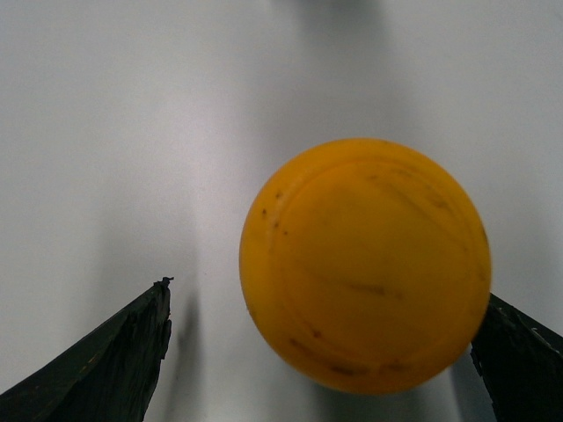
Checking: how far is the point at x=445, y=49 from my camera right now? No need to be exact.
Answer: It's 14 cm away.
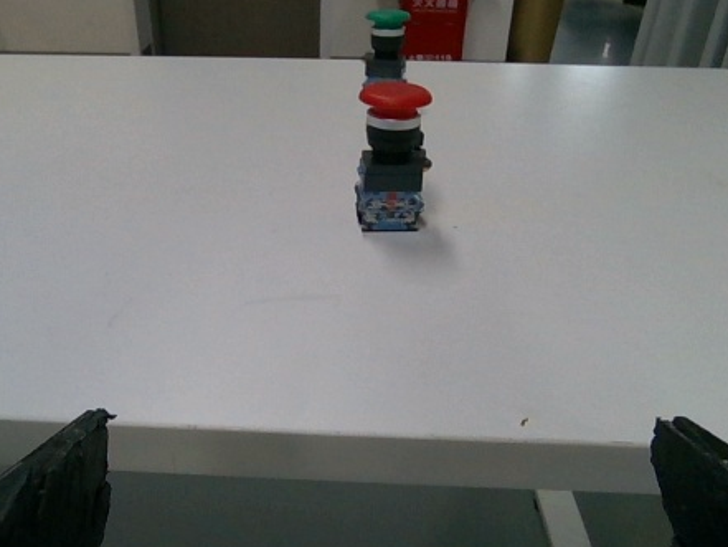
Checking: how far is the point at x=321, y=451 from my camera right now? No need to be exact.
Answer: It's 24 cm away.
